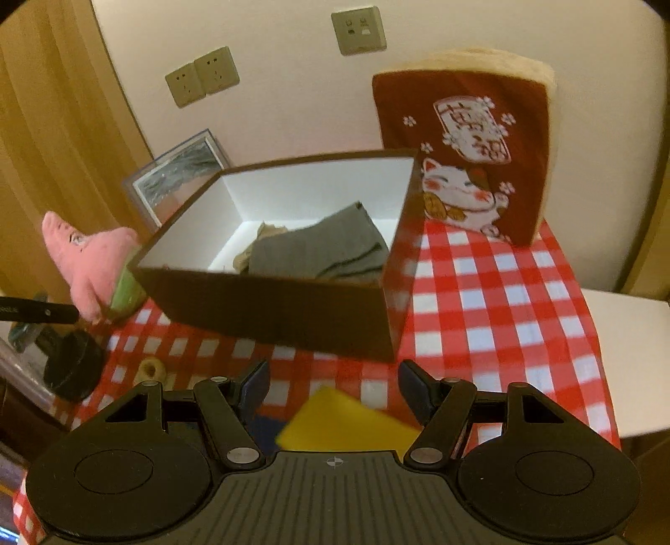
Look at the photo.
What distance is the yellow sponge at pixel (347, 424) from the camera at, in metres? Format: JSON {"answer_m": 0.242}
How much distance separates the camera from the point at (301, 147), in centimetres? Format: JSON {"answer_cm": 61.6}
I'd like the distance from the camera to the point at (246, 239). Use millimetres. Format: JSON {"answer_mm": 532}
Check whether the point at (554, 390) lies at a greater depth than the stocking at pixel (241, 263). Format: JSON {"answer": false}
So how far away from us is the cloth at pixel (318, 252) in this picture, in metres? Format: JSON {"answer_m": 0.395}
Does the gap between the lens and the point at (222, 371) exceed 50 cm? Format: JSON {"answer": false}
